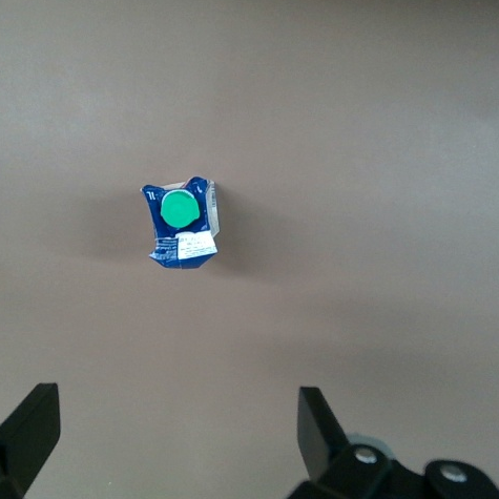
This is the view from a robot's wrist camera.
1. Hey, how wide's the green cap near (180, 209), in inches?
Looks like 1.3 in.
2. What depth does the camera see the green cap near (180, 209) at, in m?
Roughly 0.352 m from the viewpoint.
